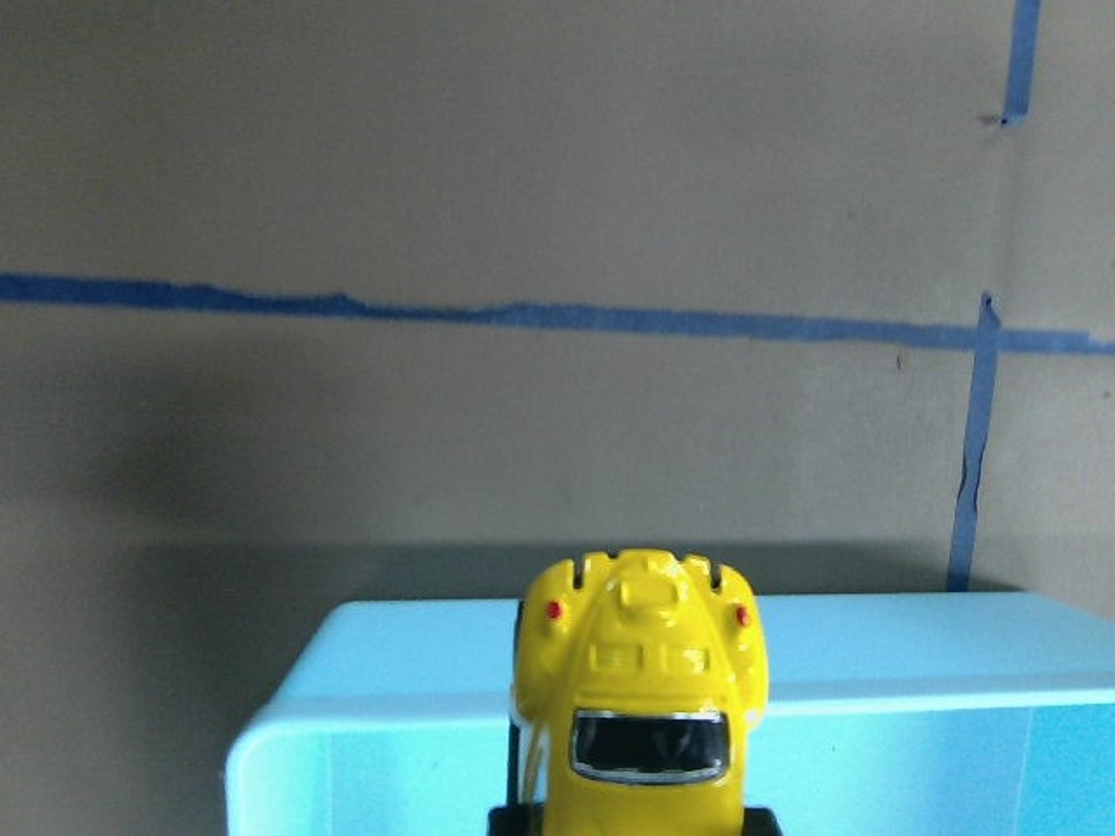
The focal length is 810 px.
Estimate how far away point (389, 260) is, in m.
0.290
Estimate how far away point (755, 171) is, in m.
0.303
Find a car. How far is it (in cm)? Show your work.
Position in the image: (640, 645)
Opposite edges: (513, 692), (767, 692)
Apparent span = 767 - 513 = 254 px
Actual span ≈ 4.4 cm
Depth = focal length × actual span / apparent span = 810 × 4.4 / 254 = 14.0 cm
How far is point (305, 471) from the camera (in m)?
0.298
